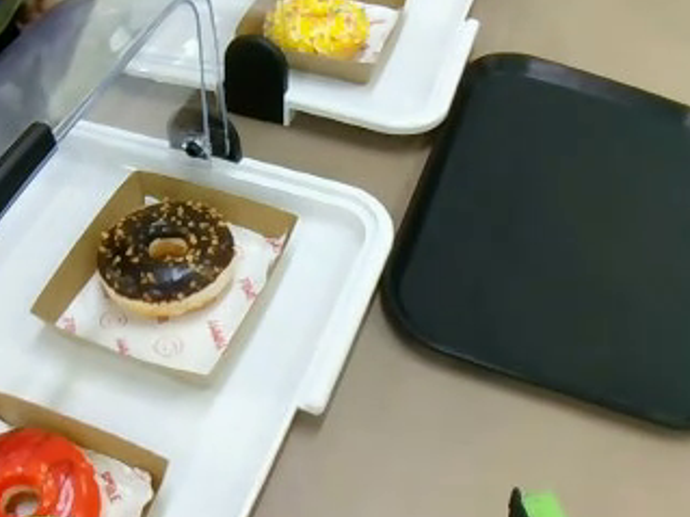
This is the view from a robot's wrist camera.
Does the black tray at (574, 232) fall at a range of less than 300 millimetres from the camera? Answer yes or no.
no
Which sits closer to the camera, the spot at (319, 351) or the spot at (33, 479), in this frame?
the spot at (33, 479)
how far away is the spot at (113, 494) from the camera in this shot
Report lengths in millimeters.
402 millimetres
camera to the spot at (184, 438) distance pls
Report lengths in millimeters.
453 millimetres
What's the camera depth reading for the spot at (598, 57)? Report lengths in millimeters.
736 millimetres
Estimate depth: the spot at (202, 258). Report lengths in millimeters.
509 millimetres
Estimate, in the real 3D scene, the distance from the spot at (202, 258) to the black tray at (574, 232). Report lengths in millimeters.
278 millimetres
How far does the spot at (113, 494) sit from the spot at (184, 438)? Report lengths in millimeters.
63 millimetres
